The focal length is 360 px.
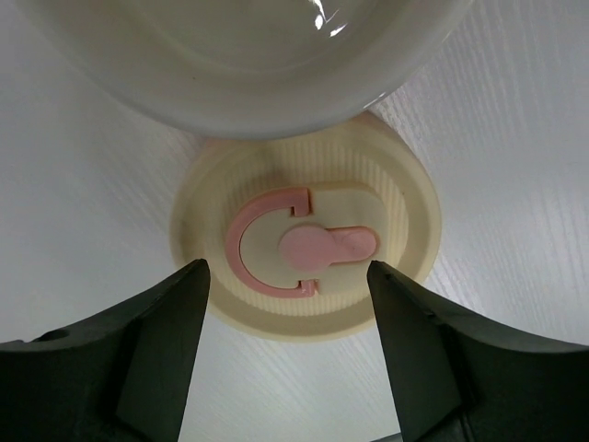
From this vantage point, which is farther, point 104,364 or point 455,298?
point 455,298

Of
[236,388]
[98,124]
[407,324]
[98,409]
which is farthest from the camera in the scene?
[236,388]

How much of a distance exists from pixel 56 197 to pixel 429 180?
15.7cm

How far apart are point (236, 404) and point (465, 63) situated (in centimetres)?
23.3

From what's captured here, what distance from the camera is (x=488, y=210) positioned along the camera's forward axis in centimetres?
16.6

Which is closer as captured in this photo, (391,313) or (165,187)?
(391,313)

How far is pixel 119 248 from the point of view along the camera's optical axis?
0.170 metres

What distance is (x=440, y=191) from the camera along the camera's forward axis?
0.526 feet

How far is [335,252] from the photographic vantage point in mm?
153

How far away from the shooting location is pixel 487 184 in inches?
6.27

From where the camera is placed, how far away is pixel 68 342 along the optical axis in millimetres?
67

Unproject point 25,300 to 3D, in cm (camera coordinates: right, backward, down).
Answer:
(-14.1, -18.5, 4.0)

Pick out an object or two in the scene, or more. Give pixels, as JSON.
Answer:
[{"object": "lunch box", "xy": [248, 74]}]

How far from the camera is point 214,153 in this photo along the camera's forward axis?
0.129m

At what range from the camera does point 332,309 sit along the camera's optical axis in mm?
177

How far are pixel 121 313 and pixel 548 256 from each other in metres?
0.196

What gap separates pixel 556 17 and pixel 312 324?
0.519 ft

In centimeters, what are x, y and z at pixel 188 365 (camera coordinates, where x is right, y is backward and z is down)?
(-3.6, -12.0, 4.7)
